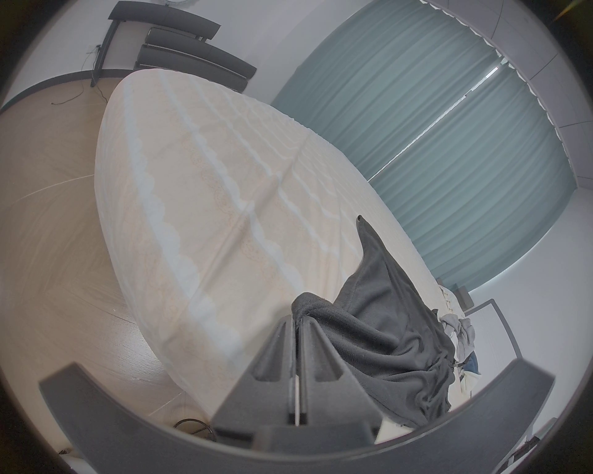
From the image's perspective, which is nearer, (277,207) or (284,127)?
(277,207)

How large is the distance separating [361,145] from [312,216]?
163.1cm

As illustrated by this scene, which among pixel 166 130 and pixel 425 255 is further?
pixel 425 255

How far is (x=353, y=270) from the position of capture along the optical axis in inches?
8.19

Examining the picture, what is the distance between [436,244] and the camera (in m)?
1.291

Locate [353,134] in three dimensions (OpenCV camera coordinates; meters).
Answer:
(0.594, -1.050, 1.422)

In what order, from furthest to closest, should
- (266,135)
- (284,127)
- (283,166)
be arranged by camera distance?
(284,127) > (266,135) > (283,166)

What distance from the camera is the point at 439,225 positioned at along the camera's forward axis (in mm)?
1236

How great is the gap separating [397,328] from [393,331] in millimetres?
16

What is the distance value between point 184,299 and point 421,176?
1.794m

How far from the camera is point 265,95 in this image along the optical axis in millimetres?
1625

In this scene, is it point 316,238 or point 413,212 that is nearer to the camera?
point 316,238

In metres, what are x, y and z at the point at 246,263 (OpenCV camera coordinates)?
(-0.037, 0.020, 0.118)

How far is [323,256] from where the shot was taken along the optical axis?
0.181 meters

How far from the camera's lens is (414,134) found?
44.18 inches

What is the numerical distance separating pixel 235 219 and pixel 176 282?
6.9 cm

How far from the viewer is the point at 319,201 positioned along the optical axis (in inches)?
10.27

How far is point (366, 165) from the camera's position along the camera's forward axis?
146.1 centimetres

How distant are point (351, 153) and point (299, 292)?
5.716 feet

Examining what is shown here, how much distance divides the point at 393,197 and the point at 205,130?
166.9 centimetres

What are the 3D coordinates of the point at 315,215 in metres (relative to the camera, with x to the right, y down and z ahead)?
(0.028, -0.030, 0.225)

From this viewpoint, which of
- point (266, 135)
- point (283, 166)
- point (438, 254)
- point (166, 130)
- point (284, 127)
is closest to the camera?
point (166, 130)

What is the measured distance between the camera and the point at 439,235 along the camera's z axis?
1258 mm
